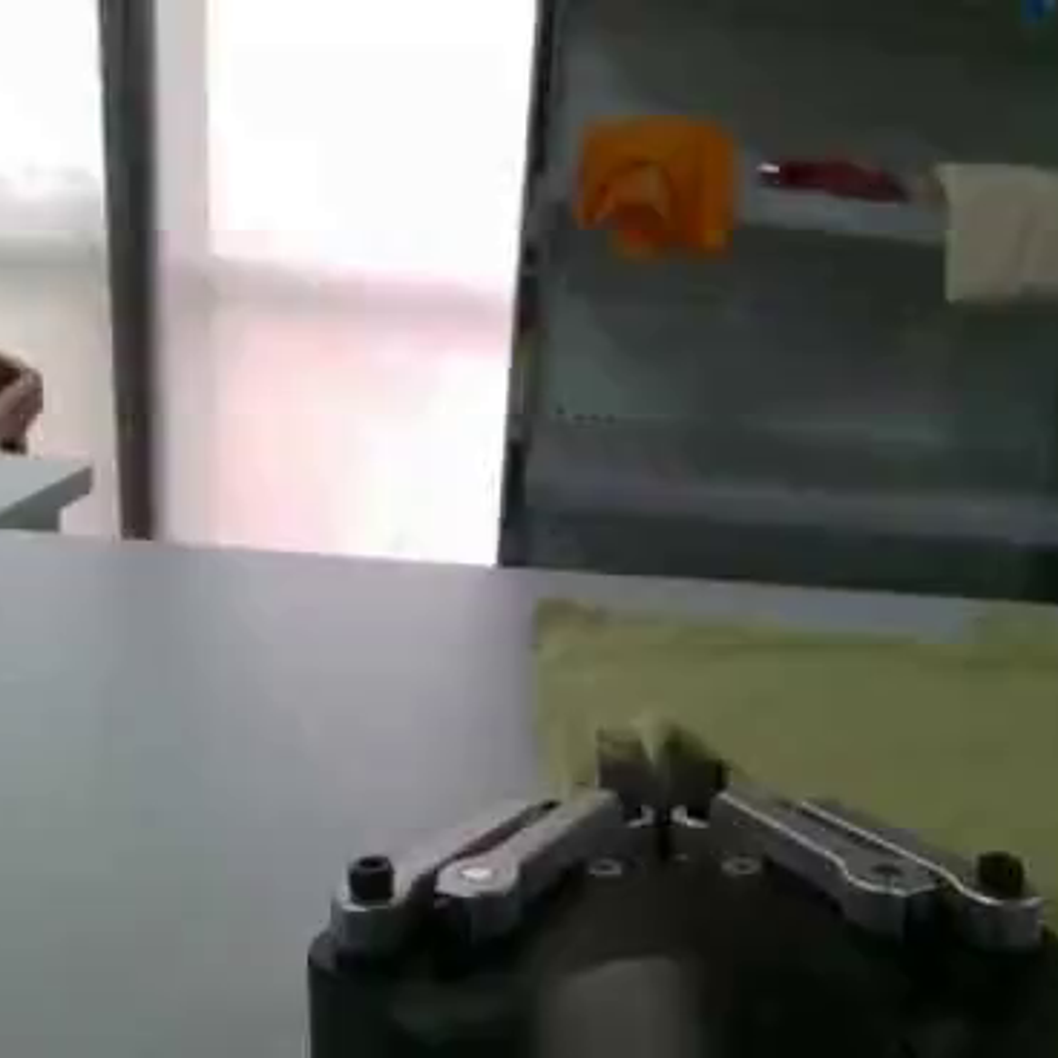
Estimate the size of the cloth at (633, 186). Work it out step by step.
Real size ≈ 17.9 cm
Edges: (579, 186), (734, 186)
Apparent size = 734 - 579 = 155 px
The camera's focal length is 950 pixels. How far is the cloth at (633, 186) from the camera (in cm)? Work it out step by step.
Depth = focal length × real size / apparent size = 950 × 17.9 / 155 = 109.7 cm
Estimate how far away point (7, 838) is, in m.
0.32
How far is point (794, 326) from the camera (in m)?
1.50
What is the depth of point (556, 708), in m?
0.45
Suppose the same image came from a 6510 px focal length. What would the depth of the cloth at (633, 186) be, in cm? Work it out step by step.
Depth = focal length × real size / apparent size = 6510 × 17.9 / 155 = 751.8 cm
